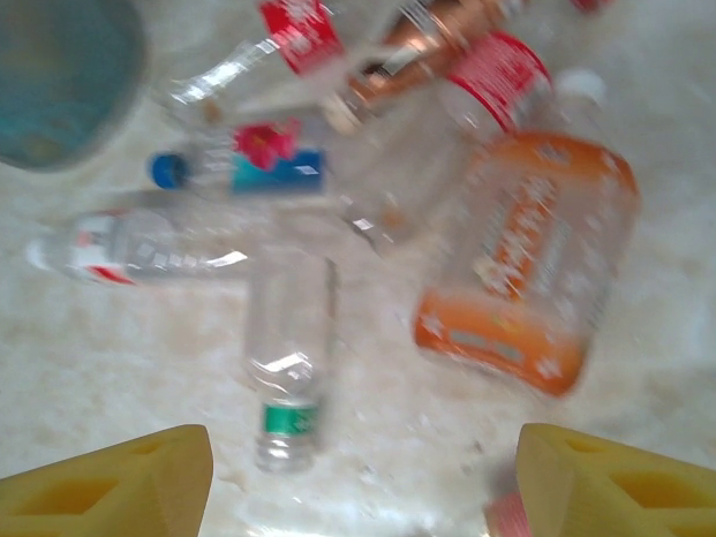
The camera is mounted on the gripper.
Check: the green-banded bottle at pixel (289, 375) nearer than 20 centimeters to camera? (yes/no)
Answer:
No
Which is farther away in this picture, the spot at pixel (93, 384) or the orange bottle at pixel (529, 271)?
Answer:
For the spot at pixel (93, 384) versus the orange bottle at pixel (529, 271), the deeper object is the spot at pixel (93, 384).
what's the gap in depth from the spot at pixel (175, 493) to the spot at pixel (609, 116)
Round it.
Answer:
The front-to-back separation from the spot at pixel (175, 493) back to the spot at pixel (609, 116) is 25 centimeters.
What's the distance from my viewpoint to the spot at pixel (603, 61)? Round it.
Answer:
In camera coordinates, the spot at pixel (603, 61) has a depth of 33 centimeters.
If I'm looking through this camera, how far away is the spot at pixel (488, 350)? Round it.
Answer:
The range from the camera to the spot at pixel (488, 350) is 24 centimeters.
